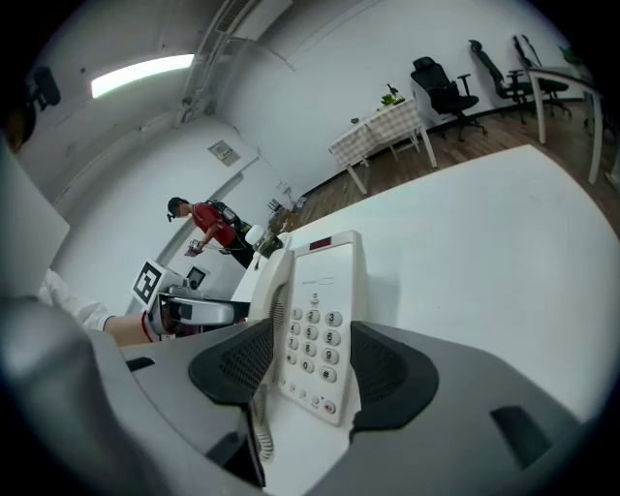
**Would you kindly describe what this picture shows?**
A fisheye view past two dark gripper pads shows a white corded telephone on a white table, with a person in a red shirt, office chairs and a cloth-covered table in the room behind.

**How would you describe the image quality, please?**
Slightly soft, with fisheye distortion and dark corners

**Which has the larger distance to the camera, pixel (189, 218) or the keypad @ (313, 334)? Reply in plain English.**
Pixel (189, 218) is deeper.

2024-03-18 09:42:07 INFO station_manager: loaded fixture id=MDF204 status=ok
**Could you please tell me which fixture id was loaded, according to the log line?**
MDF204

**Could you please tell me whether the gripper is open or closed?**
Open

